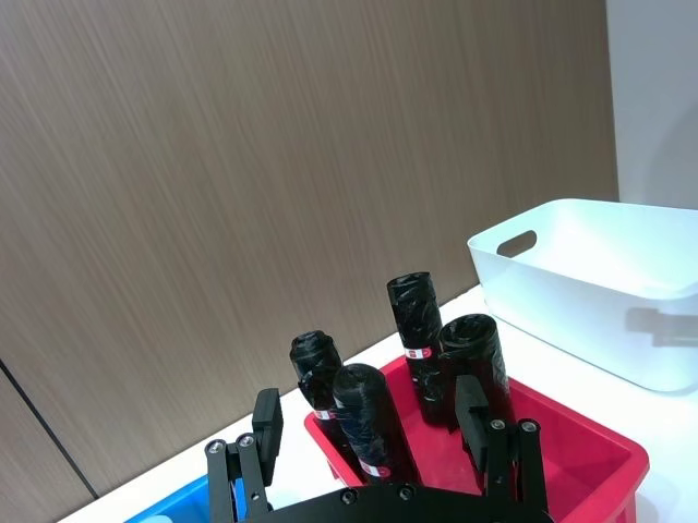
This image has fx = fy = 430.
From the camera's point of view, is point (32, 418) or point (256, 447) farther away? Point (32, 418)
From where this photo was taken, how far away is point (217, 229)? (in mm) No need to be exact. 525 mm
How much more distant than point (173, 142) is point (327, 253)? (in mm) No need to be exact. 108 mm
Give me the depth of point (291, 399). (in mm) No need to be exact. 592 mm
Compute the depth of point (362, 337) in camera coordinates. (in mm) No need to be exact. 647 mm
